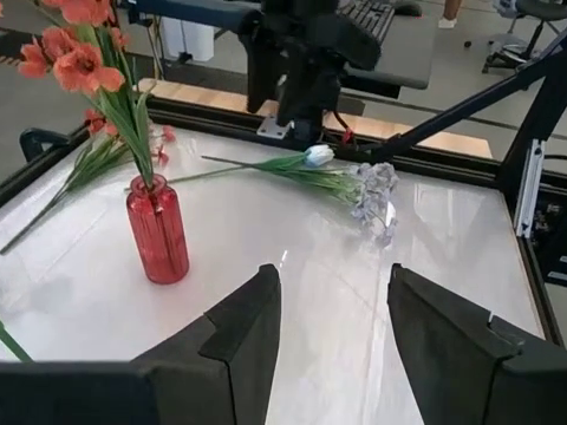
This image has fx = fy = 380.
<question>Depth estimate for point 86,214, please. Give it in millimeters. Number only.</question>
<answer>545</answer>
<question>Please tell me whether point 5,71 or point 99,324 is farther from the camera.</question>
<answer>point 5,71</answer>
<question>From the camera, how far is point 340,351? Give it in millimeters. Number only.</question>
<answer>406</answer>
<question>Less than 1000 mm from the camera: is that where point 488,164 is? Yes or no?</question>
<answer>Yes</answer>
